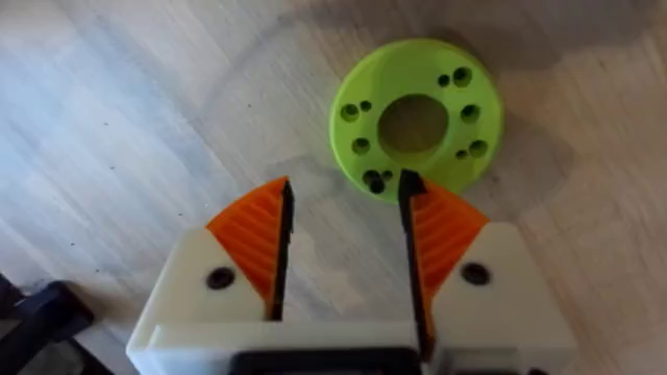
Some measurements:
From this vantage point, how far off is the lime-green disc at pixel x=418, y=119, in cm? Round it. Return JSON. Answer: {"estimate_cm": 21}
the surface at x=70, y=294 vs the surface at x=364, y=64, which is further away
Return JSON. Answer: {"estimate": "surface at x=70, y=294"}
Of the two, the surface at x=338, y=84 and the surface at x=74, y=291, which is closest to the camera? Return JSON. Answer: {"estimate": "surface at x=338, y=84"}
I'd like the distance from the camera to the surface at x=134, y=318. (Unit: cm) Round it. Return JSON. Answer: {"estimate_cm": 30}
what's the real distance the lime-green disc at pixel x=418, y=119 to the surface at x=152, y=98
(Unit: cm) Round it. Return JSON. Answer: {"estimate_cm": 16}
